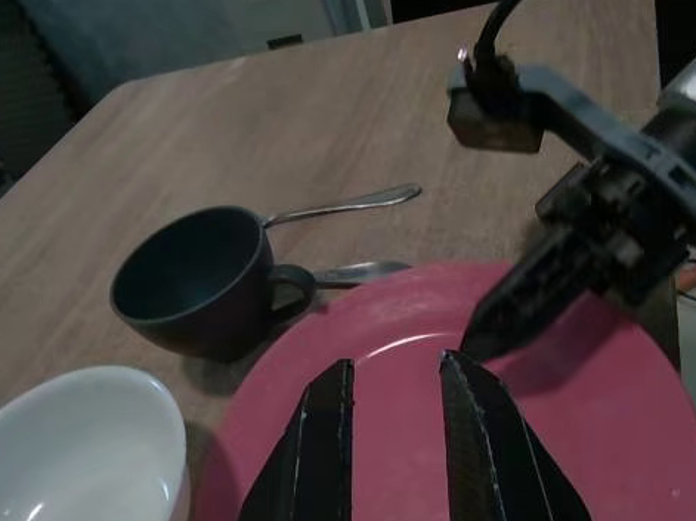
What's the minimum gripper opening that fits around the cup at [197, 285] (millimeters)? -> 87 millimeters
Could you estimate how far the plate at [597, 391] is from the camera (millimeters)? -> 260 millimeters
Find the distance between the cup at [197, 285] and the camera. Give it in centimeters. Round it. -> 40 centimeters
